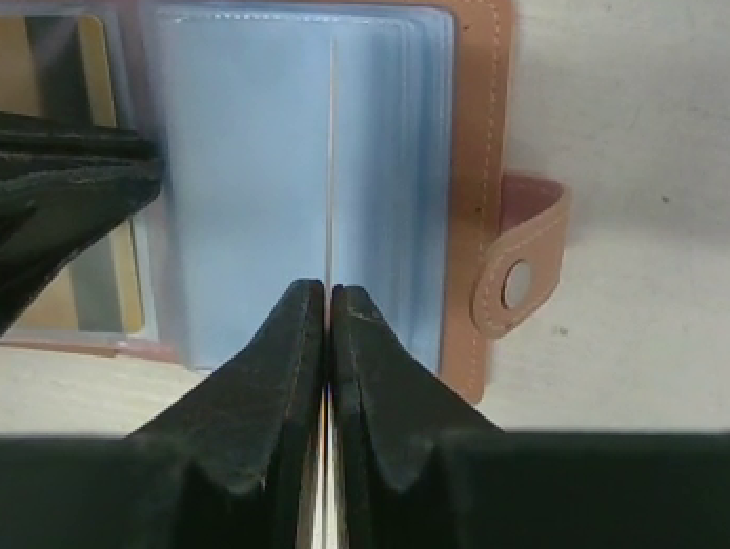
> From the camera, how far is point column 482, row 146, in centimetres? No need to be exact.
Estimated at 18 centimetres.
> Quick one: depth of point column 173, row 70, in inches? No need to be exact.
Point column 173, row 70 sits about 7 inches away.
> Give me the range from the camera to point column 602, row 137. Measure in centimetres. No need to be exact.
18 centimetres.
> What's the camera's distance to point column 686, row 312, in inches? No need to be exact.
8 inches.
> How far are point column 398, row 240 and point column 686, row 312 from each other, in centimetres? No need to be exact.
They're about 7 centimetres apart.
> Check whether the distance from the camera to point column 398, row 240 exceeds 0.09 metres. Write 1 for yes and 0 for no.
1
